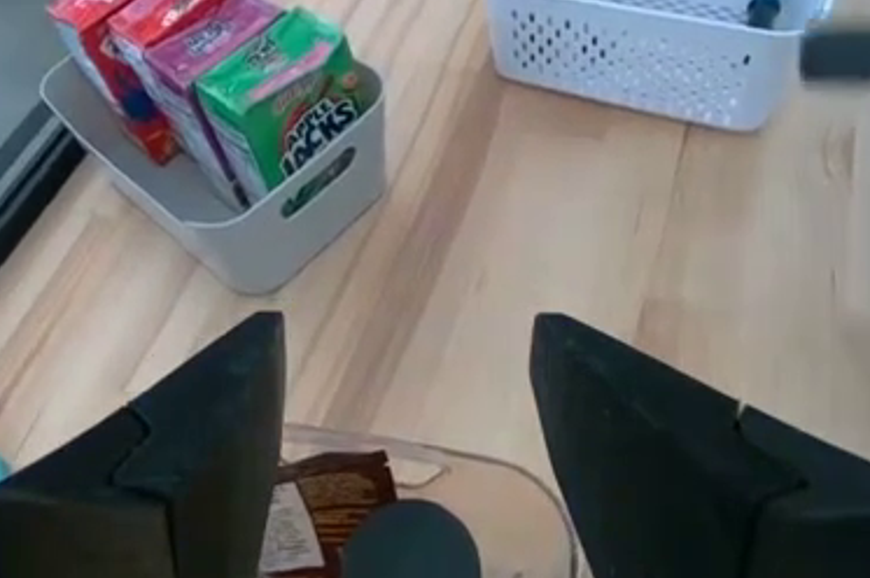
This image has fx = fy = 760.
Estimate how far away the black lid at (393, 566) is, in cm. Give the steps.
Real size ≈ 4.3 cm
Edges: (344, 566), (479, 566)
Apparent size = 479 - 344 = 135 px
Depth = focal length * real size / apparent size = 760 * 4.3 / 135 = 24.2 cm
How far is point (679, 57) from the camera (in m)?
0.433
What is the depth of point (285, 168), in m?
0.410
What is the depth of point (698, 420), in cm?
7.1
